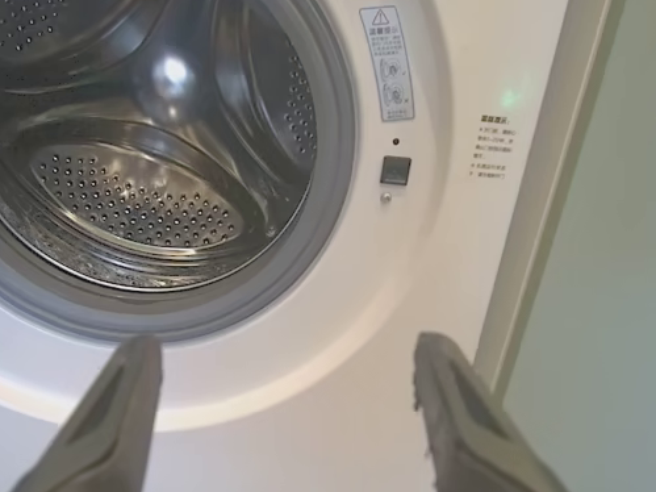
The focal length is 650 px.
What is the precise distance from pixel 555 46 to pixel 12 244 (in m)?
0.43

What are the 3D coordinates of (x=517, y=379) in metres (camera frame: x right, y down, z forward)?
(0.171, 0.121, 0.589)

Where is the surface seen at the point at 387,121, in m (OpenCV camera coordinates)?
(0.044, -0.092, 0.489)

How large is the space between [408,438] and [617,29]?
37.7cm

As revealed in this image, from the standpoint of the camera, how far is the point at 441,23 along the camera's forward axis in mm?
449

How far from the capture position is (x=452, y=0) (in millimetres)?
444

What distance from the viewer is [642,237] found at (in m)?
0.55

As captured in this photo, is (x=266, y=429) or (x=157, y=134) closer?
(x=157, y=134)

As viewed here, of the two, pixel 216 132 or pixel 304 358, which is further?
pixel 304 358

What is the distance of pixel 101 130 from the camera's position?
483mm

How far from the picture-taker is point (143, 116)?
0.48 metres

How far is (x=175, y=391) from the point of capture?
567 mm

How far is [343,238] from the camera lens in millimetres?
526

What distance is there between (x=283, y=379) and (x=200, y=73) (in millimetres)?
267

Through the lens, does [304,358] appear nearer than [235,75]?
No

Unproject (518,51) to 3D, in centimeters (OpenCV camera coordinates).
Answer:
(13.2, -13.5, 46.2)

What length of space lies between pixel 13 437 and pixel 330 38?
42.6 cm

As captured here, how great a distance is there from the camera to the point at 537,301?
21.91 inches

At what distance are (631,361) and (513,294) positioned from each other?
0.14m

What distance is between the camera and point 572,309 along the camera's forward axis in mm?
566

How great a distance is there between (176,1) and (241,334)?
26.7 centimetres
